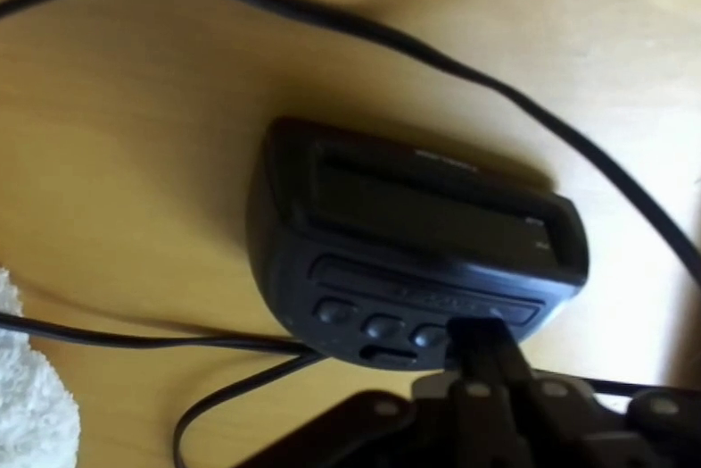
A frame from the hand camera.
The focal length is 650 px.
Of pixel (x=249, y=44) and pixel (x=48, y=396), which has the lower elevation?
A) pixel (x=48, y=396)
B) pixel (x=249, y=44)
B) pixel (x=249, y=44)
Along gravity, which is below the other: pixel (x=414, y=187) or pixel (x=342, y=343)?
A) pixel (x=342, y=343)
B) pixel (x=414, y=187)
B) pixel (x=414, y=187)
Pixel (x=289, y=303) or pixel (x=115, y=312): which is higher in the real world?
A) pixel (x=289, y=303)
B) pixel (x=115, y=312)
A) pixel (x=289, y=303)
